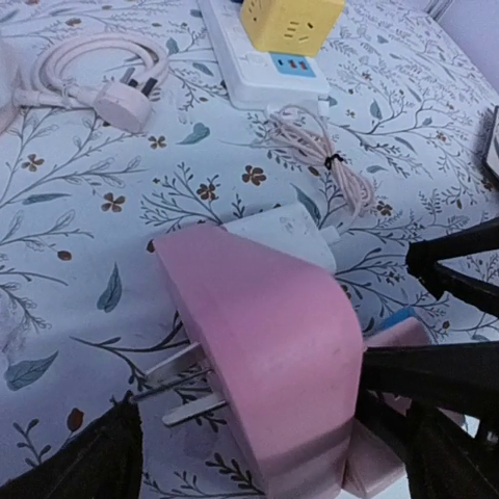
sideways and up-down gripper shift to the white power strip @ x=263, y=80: 0.8 centimeters to the left; 9.2 centimeters up.
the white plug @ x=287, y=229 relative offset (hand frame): 0.6 centimeters to the right; 2.3 centimeters up; 9.0 centimeters forward.
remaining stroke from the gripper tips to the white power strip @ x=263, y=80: 20.3 centimeters.
